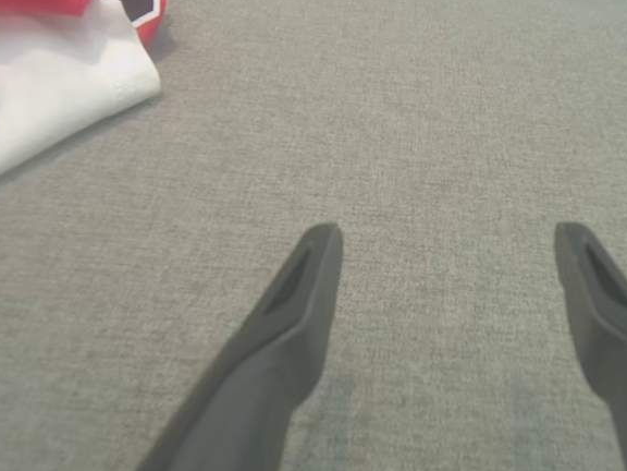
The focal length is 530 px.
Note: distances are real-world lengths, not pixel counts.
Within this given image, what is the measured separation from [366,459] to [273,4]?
0.226 metres

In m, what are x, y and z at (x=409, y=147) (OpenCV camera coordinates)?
(0.035, -0.032, 0.194)

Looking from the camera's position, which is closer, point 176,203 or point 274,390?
point 274,390

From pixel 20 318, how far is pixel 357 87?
136 mm

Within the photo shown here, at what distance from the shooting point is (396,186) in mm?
181

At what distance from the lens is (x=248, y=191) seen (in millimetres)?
182

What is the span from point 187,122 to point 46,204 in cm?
5.1

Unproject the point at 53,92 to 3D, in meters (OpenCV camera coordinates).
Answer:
(-0.080, -0.046, 0.193)

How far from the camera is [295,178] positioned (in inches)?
7.25

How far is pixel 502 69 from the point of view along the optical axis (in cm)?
23.1

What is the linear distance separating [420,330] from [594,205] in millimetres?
82

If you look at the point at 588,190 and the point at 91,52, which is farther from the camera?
the point at 91,52

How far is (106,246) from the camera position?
16.9 cm

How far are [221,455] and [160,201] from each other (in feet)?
0.401

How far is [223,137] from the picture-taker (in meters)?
0.199

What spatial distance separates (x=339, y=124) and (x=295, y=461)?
119mm

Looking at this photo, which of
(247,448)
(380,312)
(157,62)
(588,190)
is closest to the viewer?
(247,448)

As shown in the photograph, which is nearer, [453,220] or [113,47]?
[453,220]

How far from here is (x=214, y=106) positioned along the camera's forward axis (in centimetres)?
21.2

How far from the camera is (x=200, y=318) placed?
153 millimetres

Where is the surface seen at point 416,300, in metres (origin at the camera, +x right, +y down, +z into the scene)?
(0.029, 0.019, 0.151)

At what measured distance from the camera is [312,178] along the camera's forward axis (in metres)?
0.184

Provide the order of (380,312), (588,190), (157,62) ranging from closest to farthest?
(380,312) → (588,190) → (157,62)
